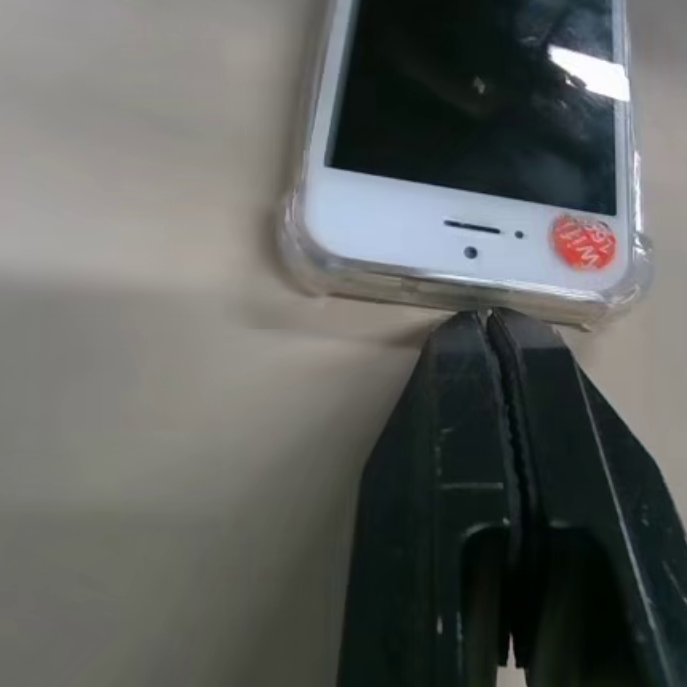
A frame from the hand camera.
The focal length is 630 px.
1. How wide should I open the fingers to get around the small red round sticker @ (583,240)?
0.012 metres
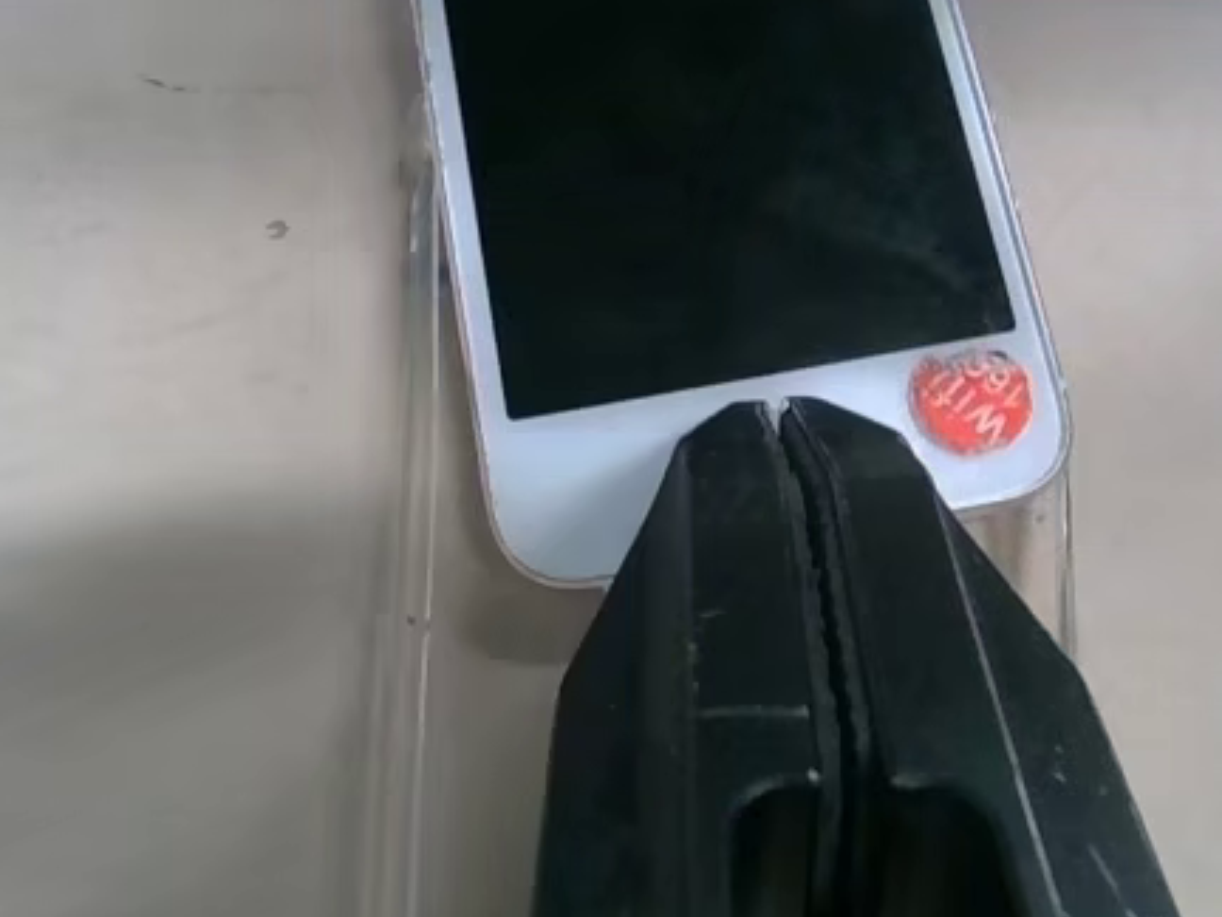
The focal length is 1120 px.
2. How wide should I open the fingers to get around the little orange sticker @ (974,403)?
0.011 metres
